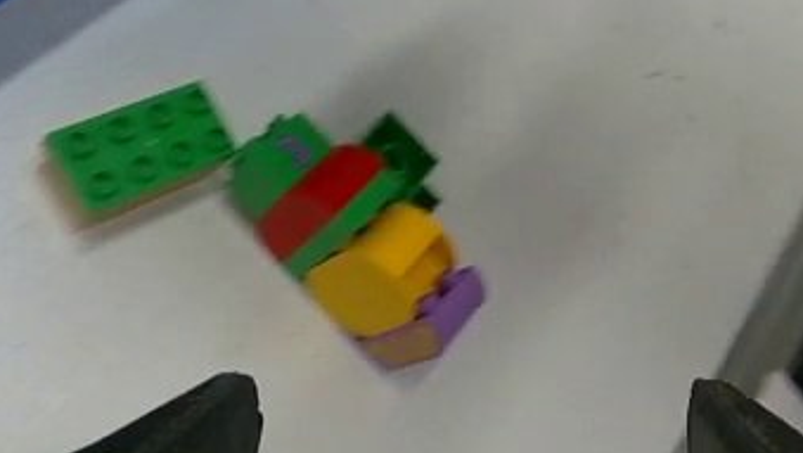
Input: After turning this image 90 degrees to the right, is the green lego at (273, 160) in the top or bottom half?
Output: top
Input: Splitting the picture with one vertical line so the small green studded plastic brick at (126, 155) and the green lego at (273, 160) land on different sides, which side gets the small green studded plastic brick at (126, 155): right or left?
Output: left
